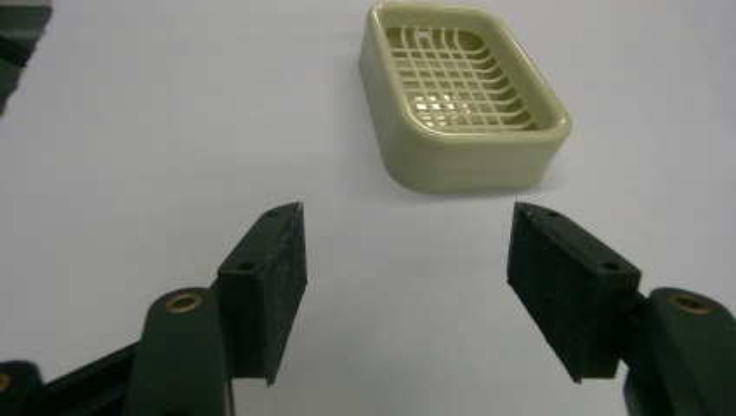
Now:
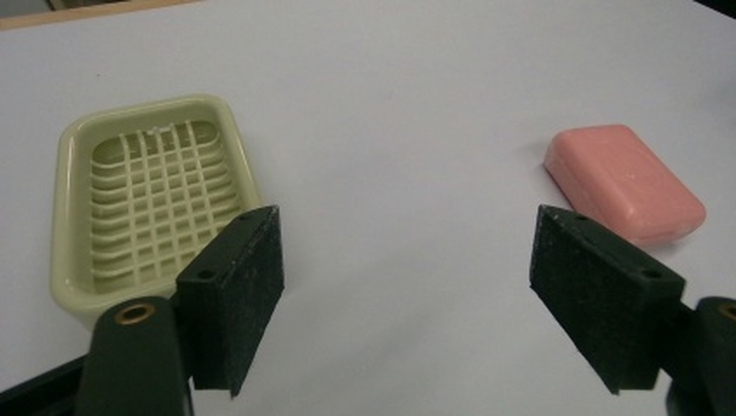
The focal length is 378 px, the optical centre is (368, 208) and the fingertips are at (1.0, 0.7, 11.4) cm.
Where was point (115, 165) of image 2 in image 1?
[397, 50]
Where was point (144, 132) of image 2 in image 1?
[420, 29]
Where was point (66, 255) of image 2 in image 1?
[405, 97]
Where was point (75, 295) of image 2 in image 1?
[423, 126]
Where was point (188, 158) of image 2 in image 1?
[459, 60]
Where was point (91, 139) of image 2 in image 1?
[385, 22]
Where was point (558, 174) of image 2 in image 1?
out of view
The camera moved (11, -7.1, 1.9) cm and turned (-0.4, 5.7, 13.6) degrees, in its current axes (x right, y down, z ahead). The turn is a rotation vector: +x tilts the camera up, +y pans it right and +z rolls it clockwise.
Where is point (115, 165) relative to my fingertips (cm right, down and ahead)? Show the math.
Same point in image 1: (397, 50)
Lens distortion: small
Corrected for the turn = (397, 50) rotated by (0.4, -5.7, -13.6) degrees = (321, 49)
Parallax in x = 321 − 115 = 206 px
Pixels from centre = 321 − 368 = -47 px
Depth = (focal length × move right − pixels from centre × move ahead) / parallax = (378 × 11 − (-47) × 1.9) / 206 = (4158 − (-89.3)) / 206 = 4247.3 / 206 = 20.6 cm
Right of the camera = (x − centre x) × depth / focal length = (115 − 368) × 20.6 / 378 = -13.8 cm
Down from the camera = (y − centre y) × depth / focal length = (165 − 208) × 20.6 / 378 = -2.3 cm
From the fingertips = (right, down, depth) − fingertips = (-13.8, -2.3, 20.6) − (1.0, 0.7, 11.4) = (-14.8, -3.0, 9.2) cm
Between the fingers? no
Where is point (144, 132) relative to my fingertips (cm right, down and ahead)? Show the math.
Same point in image 1: (420, 29)
Lens distortion: small
Corrected for the turn = (420, 29) rotated by (0.4, -5.7, -13.6) degrees = (339, 24)
Parallax in x = 339 − 144 = 195 px
Pixels from centre = 339 − 368 = -29 px
Depth = (focal length × move right − pixels from centre × move ahead) / parallax = (378 × 11 − (-29) × 1.9) / 195 = (4158 − (-55.1)) / 195 = 4213.1 / 195 = 21.6 cm
Right of the camera = (x − centre x) × depth / focal length = (144 − 368) × 21.6 / 378 = -12.8 cm
Down from the camera = (y − centre y) × depth / focal length = (132 − 208) × 21.6 / 378 = -4.3 cm
From the fingertips = (right, down, depth) − fingertips = (-12.8, -4.3, 21.6) − (1.0, 0.7, 11.4) = (-13.8, -5.0, 10.2) cm
Between the fingers? no
